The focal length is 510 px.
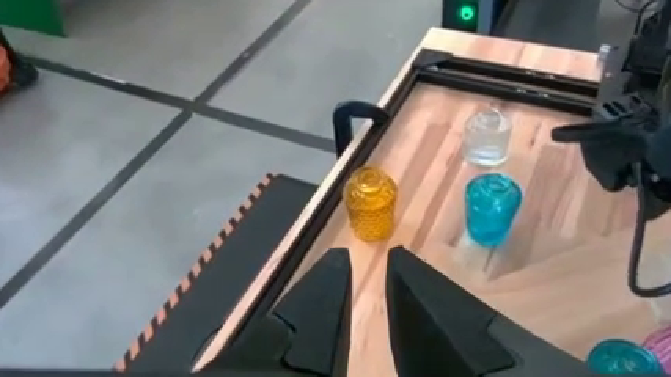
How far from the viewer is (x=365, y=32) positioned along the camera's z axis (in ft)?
8.99

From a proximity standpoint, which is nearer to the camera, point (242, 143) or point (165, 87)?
point (242, 143)

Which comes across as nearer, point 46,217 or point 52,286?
point 52,286

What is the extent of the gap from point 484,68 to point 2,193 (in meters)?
2.11

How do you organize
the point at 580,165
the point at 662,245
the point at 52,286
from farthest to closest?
the point at 52,286, the point at 580,165, the point at 662,245

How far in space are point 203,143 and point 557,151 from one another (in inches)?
67.40

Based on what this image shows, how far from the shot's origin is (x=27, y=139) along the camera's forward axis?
239.8cm

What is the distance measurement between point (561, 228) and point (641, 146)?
11.55 inches

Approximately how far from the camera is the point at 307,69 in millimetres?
2548

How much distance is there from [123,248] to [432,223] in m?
1.47

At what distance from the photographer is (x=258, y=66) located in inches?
103.09

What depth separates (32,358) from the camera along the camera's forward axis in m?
1.59

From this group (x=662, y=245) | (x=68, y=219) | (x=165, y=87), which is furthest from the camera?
(x=165, y=87)

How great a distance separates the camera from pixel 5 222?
2.03 metres

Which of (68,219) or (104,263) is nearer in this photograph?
(104,263)

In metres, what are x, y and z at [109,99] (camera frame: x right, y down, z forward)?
(-1.151, -0.451, 2.556)

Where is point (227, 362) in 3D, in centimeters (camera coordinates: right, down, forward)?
(-1.3, 2.1, 6.1)

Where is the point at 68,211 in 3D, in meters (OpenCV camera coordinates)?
(-1.081, 0.092, 2.033)

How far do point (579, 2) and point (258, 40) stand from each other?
162.6 centimetres

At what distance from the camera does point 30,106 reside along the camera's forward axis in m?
2.58

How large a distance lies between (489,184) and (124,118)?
85.62 inches

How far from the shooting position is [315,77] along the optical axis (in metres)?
2.49

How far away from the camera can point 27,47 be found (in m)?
3.02
